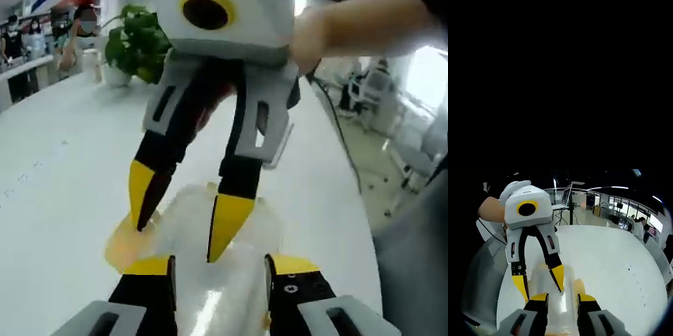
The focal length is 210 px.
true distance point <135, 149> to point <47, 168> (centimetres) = 19
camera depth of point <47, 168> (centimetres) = 28
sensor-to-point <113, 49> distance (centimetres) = 46
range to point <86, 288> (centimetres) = 16
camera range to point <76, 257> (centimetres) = 18
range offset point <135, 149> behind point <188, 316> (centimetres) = 20
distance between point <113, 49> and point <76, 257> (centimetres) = 55
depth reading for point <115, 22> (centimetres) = 45
